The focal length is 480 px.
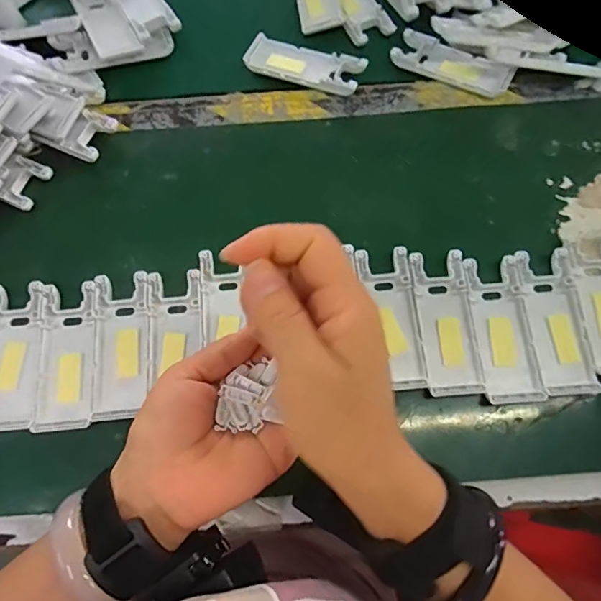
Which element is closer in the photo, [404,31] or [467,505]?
[467,505]

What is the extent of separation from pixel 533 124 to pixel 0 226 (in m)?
0.450

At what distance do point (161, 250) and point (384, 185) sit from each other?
7.43 inches

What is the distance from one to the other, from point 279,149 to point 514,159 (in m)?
0.194

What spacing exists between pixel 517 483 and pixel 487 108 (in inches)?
11.87

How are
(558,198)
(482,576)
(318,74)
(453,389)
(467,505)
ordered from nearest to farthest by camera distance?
1. (482,576)
2. (467,505)
3. (453,389)
4. (558,198)
5. (318,74)

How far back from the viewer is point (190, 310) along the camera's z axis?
354 mm

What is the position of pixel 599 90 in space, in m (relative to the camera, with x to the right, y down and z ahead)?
(0.263, -0.185, 0.419)

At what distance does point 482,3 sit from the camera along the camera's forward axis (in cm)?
42.7

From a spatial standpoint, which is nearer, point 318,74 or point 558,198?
point 558,198

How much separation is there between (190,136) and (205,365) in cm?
22.7

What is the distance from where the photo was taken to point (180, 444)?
0.245 m

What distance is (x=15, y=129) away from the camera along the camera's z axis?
36.4 cm

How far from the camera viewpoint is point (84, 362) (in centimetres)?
34.3

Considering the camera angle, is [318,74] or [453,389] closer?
[453,389]

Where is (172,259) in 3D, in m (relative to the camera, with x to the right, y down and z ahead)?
(-0.101, -0.032, 0.377)

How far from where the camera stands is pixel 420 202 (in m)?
0.383

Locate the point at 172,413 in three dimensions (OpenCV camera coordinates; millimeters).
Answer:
(-67, 59, 249)

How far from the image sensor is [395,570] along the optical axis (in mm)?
222

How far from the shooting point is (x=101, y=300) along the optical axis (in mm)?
353

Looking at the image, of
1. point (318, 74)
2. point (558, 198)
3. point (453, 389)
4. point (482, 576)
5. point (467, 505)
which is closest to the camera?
point (482, 576)

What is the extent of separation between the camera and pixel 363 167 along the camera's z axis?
1.301 ft

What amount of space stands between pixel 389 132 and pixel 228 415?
276 mm
